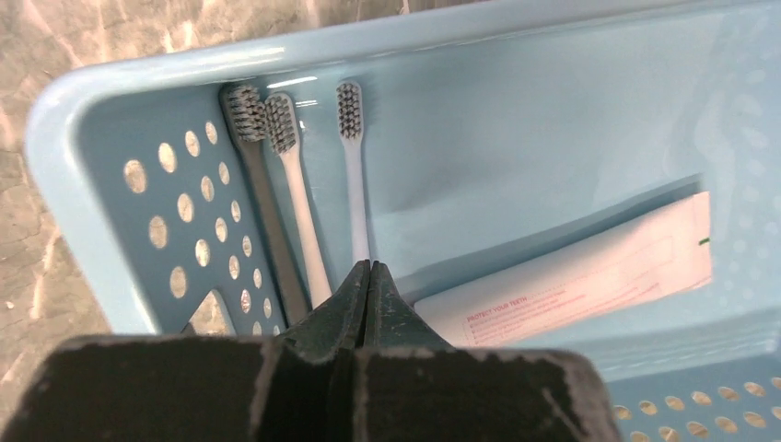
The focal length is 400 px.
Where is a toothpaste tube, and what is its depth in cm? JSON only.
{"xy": [571, 267], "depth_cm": 17.5}
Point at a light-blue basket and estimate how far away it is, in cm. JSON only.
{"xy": [110, 184], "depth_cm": 8.5}
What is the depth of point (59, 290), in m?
0.18
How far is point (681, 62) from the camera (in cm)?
15.9
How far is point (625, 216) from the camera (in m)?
0.19
